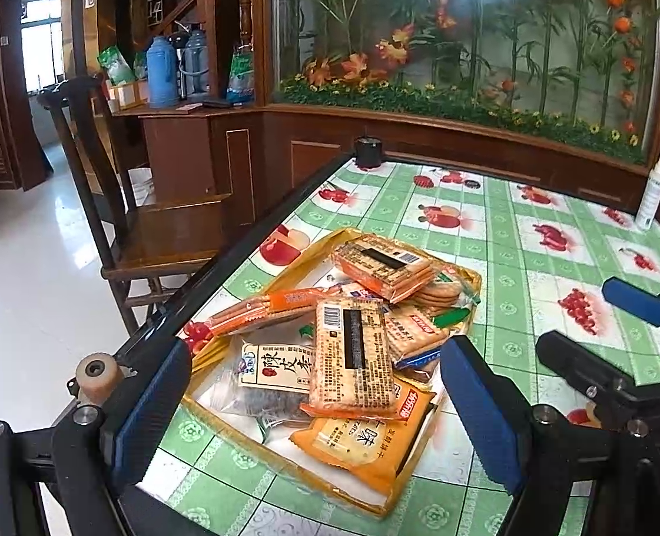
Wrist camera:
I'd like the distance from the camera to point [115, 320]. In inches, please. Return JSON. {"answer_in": 53.6}
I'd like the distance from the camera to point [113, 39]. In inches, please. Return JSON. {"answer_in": 58.0}
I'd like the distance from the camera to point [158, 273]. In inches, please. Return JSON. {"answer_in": 35.9}
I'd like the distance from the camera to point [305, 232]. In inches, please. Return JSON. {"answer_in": 20.7}
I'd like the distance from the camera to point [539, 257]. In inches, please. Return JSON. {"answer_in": 19.3}
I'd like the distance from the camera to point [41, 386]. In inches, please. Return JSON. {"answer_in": 40.0}
